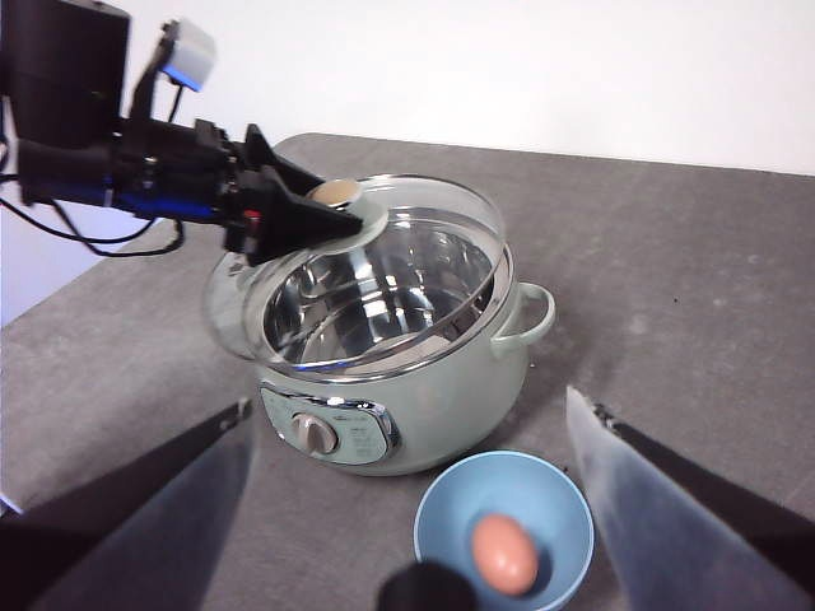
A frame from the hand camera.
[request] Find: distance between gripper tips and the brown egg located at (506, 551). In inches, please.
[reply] 11.7 inches
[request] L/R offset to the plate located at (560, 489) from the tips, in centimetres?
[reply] right 10.2 centimetres
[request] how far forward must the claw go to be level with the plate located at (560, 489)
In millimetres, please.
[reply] 216 millimetres
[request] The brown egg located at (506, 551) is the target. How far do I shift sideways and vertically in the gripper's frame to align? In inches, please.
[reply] right 2.4 inches, then down 8.8 inches
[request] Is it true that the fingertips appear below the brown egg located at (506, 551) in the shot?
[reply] no
